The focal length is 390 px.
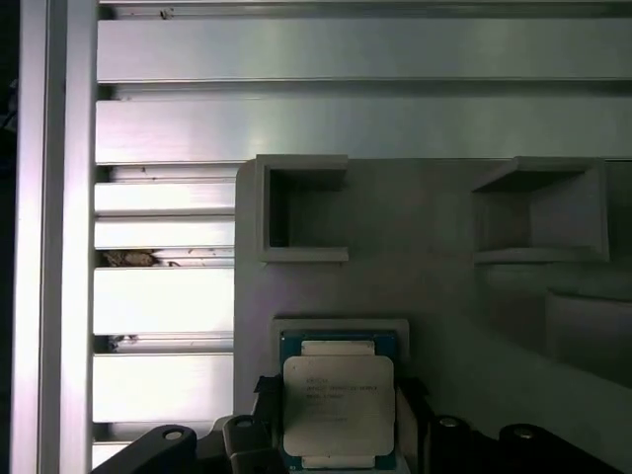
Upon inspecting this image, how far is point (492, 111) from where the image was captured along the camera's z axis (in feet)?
0.617

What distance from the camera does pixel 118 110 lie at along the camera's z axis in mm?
186

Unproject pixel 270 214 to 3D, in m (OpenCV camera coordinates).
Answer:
(-0.017, -0.010, 0.144)

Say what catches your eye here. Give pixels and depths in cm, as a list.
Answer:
- pale shallow square seat [341, 324]: 16.5 cm

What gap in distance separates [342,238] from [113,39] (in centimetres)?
14.7

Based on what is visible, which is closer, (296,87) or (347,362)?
(347,362)

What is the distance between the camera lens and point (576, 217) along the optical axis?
0.491ft

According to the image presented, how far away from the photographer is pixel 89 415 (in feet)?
0.588

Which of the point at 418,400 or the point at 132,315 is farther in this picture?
the point at 132,315

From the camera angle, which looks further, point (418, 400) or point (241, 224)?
point (241, 224)

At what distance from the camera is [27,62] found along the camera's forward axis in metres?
0.186

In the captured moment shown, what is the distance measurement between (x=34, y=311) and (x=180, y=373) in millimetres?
74

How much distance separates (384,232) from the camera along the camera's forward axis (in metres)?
0.179

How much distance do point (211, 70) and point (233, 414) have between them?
0.162 metres

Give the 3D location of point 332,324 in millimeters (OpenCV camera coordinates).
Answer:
(7, 35, 166)

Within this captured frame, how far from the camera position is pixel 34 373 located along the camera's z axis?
178mm

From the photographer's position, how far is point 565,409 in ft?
0.580

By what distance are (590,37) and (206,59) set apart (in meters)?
0.189
